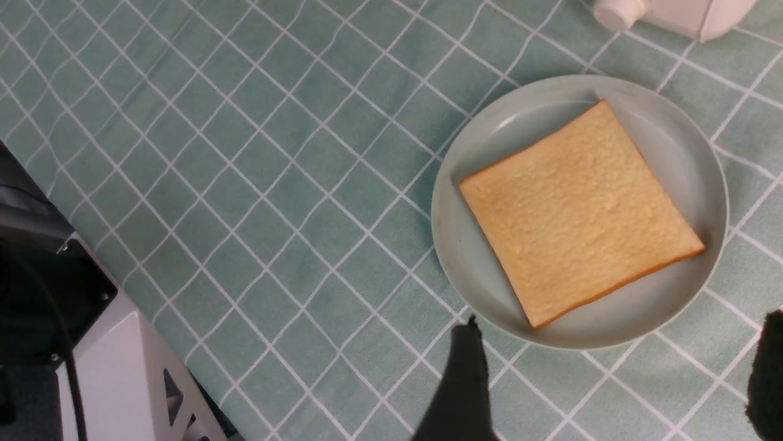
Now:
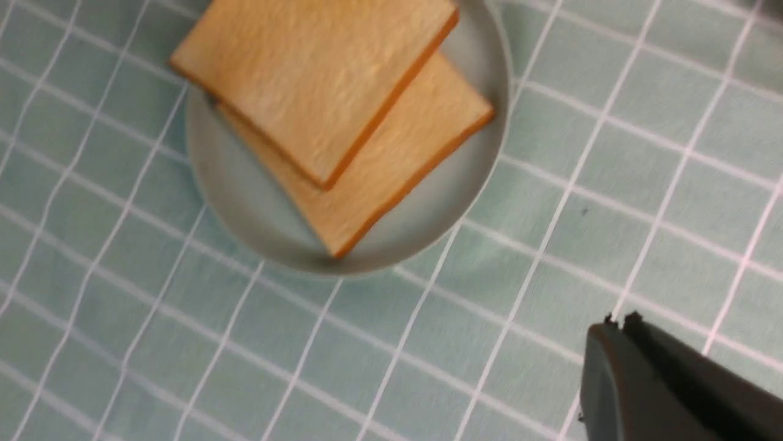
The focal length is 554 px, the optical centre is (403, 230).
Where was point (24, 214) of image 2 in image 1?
[290, 216]
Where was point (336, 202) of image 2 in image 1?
[545, 282]
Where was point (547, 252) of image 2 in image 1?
[727, 380]
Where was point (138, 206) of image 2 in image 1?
[376, 235]
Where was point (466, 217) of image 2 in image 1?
[656, 330]
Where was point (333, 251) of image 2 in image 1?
[532, 323]
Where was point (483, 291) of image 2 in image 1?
[656, 396]
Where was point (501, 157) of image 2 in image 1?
[704, 289]
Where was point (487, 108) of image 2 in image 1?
[700, 245]
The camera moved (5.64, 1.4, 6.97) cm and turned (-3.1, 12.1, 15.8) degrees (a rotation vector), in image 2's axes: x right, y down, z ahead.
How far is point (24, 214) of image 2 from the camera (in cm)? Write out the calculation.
Match in image 1: (290, 216)
Lens distortion: small
Corrected for the turn = (290, 216) rotated by (3.1, -12.1, -15.8) degrees = (158, 235)
Shift in x = 158 - 24 = 134 px
Pixels from centre = 158 - 403 = -245 px
Depth = (focal length * move right - pixels from centre * move ahead) / shift = (554 * 5.64 - (-245) * 6.97) / 134 = (3124.56 - (-1707.65)) / 134 = 4832.21 / 134 = 36.1 cm
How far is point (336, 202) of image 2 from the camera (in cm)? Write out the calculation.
Match in image 1: (545, 282)
Lens distortion: small
Corrected for the turn = (545, 282) rotated by (3.1, -12.1, -15.8) degrees = (431, 228)
Shift in x = 431 - 336 = 95 px
Pixels from centre = 431 - 403 = 28 px
Depth = (focal length * move right - pixels from centre * move ahead) / shift = (554 * 5.64 - 28 * 6.97) / 95 = (3124.56 - 195.16) / 95 = 2929.4 / 95 = 30.8 cm
